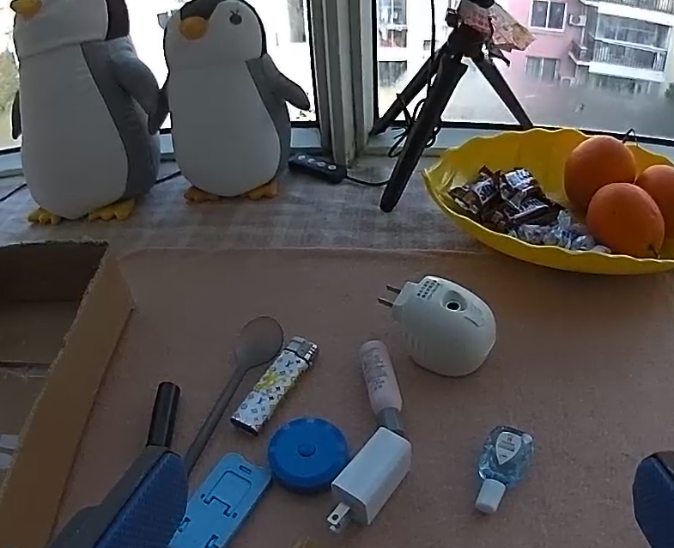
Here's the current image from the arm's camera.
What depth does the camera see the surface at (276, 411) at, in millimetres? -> About 349 millimetres
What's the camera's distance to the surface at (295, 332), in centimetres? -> About 40.2 centimetres
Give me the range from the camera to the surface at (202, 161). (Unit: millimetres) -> About 527 millimetres
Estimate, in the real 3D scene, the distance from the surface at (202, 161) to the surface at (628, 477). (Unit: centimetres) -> About 47.4 centimetres
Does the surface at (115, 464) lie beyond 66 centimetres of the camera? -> No
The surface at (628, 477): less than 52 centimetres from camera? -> Yes
